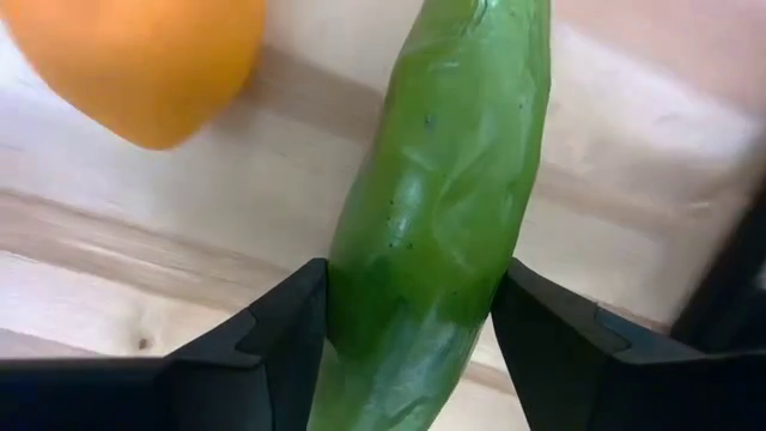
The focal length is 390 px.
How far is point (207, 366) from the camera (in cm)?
4.3
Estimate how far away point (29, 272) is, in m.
0.140
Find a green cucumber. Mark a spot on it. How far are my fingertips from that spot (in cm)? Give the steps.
Where the fingertips would meet: pixel (418, 278), depth ≈ 10.9 cm
Green cucumber: pixel (429, 223), depth ≈ 8.6 cm
Ahead = object depth - fingertip depth = 8.6 - 10.9 = -2.3 cm
Right of the fingertips ≈ 0.0 cm
Down from the fingertips ≈ -1.6 cm
Total distance = sqrt(ahead^2 + right^2 + down^2) = sqrt((-2.3)^2 + 0.0^2 + (-1.6)^2) = 2.8 cm
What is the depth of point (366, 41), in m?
0.128
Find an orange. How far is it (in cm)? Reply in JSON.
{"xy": [145, 60], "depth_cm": 8.1}
